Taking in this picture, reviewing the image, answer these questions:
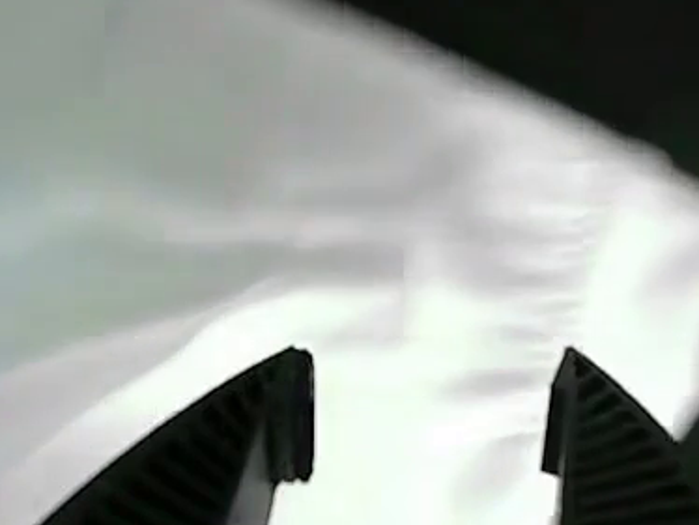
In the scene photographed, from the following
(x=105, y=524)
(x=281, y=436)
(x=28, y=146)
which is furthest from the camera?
(x=28, y=146)

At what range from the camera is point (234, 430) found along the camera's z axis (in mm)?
110

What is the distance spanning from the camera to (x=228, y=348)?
180mm

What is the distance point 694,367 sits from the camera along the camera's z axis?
19.2 centimetres

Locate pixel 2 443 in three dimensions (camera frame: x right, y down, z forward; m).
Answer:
(-0.072, 0.037, 0.176)

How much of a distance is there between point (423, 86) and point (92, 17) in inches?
2.78

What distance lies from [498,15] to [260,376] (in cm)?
10.3

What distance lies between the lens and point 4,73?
0.172 m

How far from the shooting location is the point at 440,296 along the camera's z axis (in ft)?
0.606

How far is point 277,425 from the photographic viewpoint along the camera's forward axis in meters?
0.119

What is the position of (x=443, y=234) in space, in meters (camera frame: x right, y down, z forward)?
(0.020, -0.006, 0.184)

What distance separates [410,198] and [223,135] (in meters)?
0.042

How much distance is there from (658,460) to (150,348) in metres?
0.110

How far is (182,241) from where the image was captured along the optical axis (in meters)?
0.178

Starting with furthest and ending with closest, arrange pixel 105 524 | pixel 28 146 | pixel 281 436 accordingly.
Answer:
pixel 28 146 → pixel 281 436 → pixel 105 524

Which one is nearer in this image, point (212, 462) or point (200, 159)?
point (212, 462)

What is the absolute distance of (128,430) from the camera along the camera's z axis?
17.9 centimetres

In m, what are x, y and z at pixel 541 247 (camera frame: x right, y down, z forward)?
(0.042, -0.003, 0.186)

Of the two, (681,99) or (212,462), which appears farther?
(681,99)

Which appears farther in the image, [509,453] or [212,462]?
[509,453]

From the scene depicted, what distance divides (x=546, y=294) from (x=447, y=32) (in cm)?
6.1

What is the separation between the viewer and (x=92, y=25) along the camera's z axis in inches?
6.83

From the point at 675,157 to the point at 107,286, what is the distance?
126 millimetres
